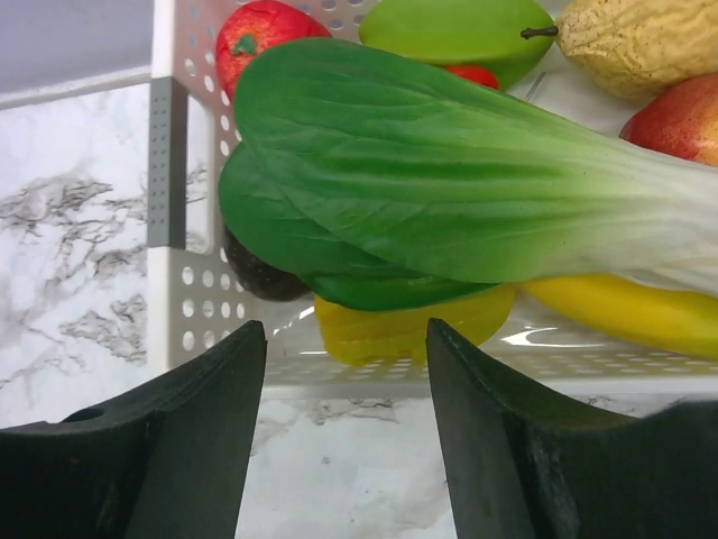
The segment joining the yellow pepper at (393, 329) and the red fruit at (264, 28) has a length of 153 mm.
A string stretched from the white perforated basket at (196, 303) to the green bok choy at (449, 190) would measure 129 mm.
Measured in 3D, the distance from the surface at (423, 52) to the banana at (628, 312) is 143 mm.
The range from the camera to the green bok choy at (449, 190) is 147 mm.
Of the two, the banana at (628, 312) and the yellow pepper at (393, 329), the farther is the yellow pepper.
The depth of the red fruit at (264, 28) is 205 mm.
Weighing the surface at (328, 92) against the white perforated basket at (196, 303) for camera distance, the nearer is the surface at (328, 92).
